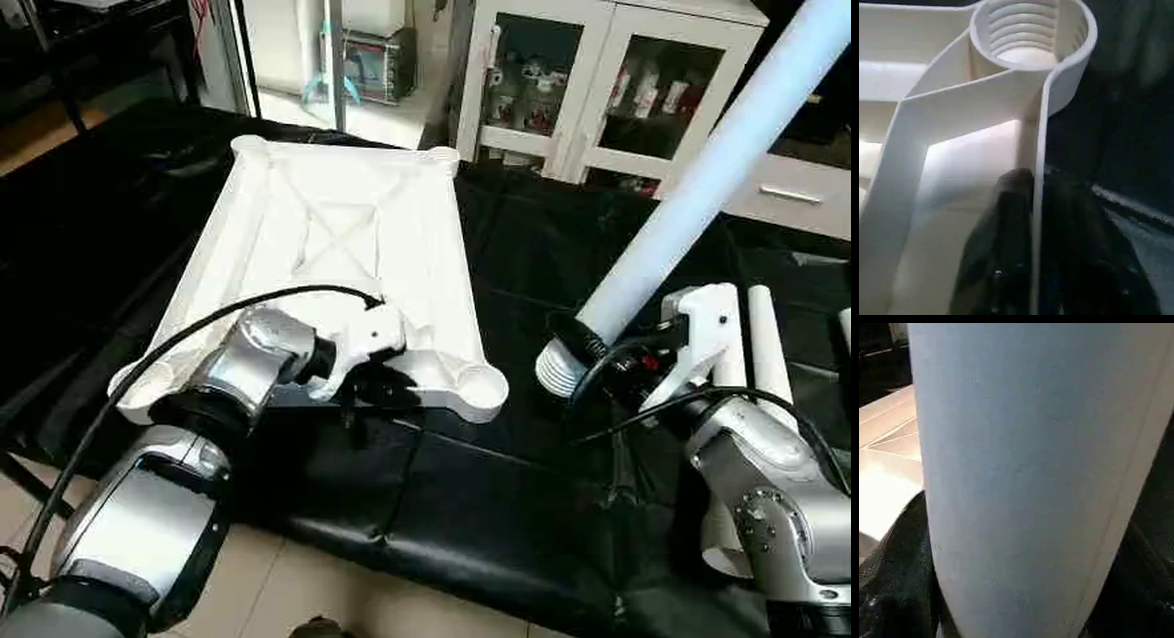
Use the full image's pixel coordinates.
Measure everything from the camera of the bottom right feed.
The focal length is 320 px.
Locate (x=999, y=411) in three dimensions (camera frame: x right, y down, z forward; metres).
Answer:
(-0.003, -0.010, 0.046)

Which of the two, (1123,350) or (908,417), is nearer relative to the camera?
(1123,350)

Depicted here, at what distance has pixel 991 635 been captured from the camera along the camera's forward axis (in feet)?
0.23

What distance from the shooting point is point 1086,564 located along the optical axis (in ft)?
0.21

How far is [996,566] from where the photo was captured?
6.1 centimetres

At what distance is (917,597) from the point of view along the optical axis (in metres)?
0.06

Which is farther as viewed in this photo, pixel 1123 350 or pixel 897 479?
pixel 897 479

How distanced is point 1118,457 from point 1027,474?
0.01 metres

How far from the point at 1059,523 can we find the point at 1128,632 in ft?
0.10

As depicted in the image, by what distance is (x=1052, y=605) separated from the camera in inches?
2.64

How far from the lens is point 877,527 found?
272 millimetres

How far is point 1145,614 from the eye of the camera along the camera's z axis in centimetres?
6.5

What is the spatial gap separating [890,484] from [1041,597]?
30.5 centimetres

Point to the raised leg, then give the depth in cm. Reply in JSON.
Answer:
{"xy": [1047, 460], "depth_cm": 5.0}

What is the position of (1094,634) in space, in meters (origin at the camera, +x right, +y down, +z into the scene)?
(0.019, 0.037, 0.078)

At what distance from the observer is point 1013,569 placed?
61 millimetres

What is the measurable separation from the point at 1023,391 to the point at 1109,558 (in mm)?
42

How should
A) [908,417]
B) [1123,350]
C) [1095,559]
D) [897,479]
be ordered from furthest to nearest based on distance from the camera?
[908,417] → [897,479] → [1095,559] → [1123,350]
